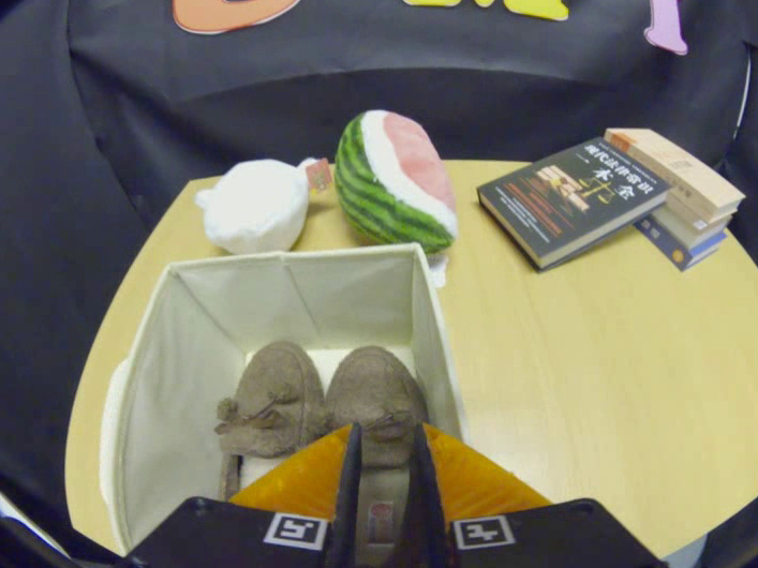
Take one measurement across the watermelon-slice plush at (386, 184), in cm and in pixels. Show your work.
Real size ≈ 13.4 cm
Endpoints: (338, 194), (447, 173)
Size in pixels = √((447 − 338)² + (194 − 173)²) = 111 px
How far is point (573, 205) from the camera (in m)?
0.432
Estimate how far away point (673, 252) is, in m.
0.437
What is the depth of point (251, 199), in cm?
36.8
